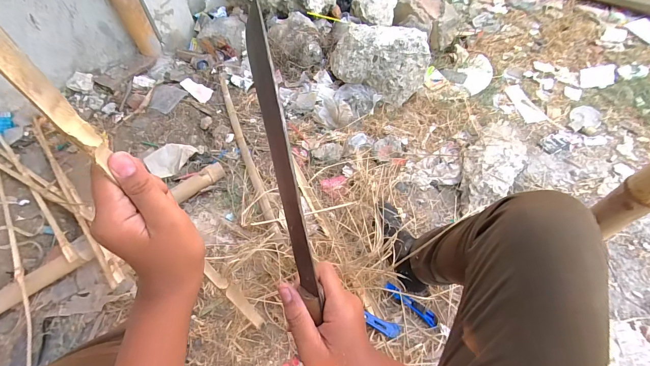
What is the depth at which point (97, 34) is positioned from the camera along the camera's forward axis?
3.703 feet

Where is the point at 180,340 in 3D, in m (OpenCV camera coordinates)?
(-0.127, 0.138, 0.266)

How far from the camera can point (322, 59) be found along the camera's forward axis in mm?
1184

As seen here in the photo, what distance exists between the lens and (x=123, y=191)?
0.24m

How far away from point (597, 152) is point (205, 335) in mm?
1259

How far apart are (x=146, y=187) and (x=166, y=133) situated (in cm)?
93.3

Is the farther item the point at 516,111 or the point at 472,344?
the point at 516,111

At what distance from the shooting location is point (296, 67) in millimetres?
1171

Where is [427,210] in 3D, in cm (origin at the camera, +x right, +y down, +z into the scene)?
(29.8, 7.9, 88.5)

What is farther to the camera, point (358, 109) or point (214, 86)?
point (214, 86)

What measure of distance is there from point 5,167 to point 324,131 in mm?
1040

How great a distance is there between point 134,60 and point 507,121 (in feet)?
4.77

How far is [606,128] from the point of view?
1021 millimetres

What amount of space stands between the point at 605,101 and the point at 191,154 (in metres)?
1.40

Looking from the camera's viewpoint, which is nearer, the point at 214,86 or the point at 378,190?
the point at 378,190

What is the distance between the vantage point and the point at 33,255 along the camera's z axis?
2.627 feet

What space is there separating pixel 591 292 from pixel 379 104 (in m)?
0.91

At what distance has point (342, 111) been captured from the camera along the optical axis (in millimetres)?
1043

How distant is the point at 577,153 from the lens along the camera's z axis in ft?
3.25

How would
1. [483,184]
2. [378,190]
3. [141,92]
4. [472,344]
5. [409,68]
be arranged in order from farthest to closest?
[141,92], [409,68], [378,190], [483,184], [472,344]

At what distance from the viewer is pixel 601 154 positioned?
969 millimetres

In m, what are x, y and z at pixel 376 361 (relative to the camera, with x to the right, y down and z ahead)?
(0.049, 0.170, 0.289)

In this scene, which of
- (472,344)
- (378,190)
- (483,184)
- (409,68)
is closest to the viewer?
(472,344)
